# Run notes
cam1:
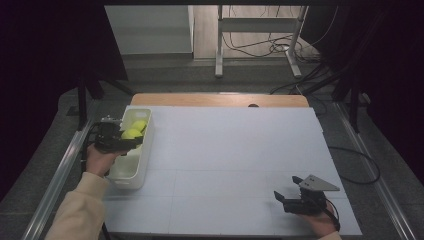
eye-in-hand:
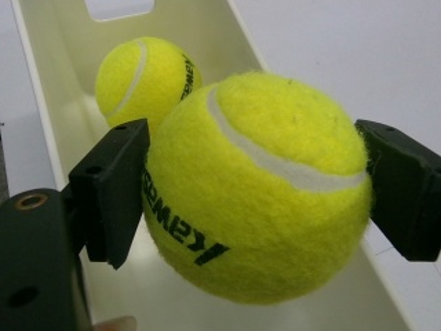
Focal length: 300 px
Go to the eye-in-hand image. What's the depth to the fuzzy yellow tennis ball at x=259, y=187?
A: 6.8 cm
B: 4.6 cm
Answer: A
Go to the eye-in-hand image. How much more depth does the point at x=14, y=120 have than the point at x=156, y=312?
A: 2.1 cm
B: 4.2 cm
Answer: B
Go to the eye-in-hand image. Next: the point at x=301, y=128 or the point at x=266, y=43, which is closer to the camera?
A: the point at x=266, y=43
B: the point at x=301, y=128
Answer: B
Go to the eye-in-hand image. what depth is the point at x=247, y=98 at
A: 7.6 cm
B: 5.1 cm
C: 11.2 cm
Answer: A
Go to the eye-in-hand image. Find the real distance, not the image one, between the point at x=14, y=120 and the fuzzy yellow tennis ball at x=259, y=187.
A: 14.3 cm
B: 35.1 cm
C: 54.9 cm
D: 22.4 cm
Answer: D
